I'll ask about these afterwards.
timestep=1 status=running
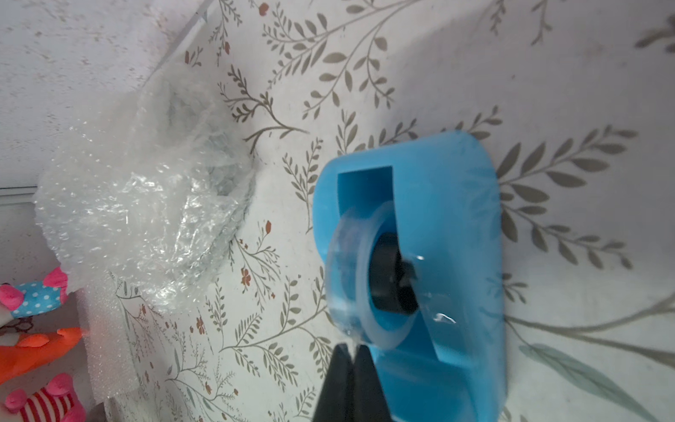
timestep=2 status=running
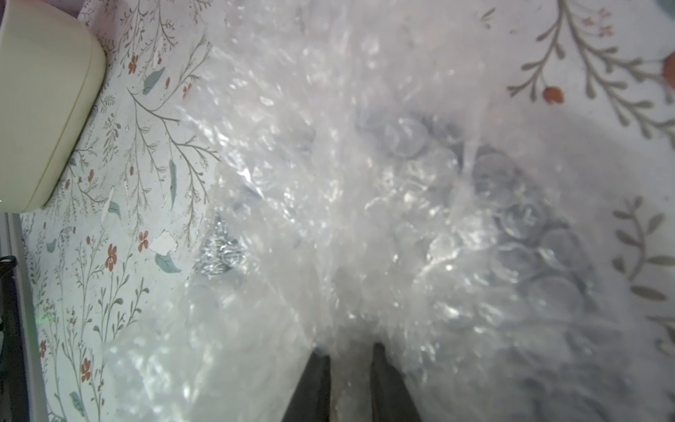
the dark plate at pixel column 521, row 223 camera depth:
0.087 metres
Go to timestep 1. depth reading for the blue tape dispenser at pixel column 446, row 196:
0.073 metres
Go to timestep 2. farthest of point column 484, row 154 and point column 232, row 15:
point column 232, row 15
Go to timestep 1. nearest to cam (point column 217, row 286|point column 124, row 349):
point column 217, row 286
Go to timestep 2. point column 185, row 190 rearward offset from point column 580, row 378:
0.117 metres
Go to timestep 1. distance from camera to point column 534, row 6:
0.086 metres
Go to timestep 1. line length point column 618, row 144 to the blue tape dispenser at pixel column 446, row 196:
0.056 metres
